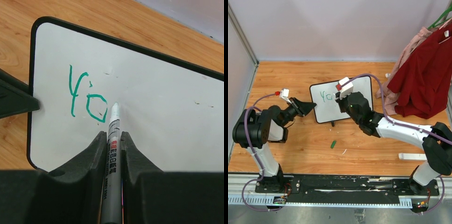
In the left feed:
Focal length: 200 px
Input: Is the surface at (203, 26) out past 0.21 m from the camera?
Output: Yes.
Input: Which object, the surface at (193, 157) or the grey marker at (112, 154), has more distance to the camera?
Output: The surface at (193, 157).
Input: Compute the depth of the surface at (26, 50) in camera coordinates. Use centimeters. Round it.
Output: 43 cm.
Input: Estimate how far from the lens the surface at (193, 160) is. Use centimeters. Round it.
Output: 21 cm.
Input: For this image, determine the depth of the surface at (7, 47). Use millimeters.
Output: 430 mm.
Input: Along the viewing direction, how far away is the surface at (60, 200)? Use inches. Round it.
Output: 2 in.
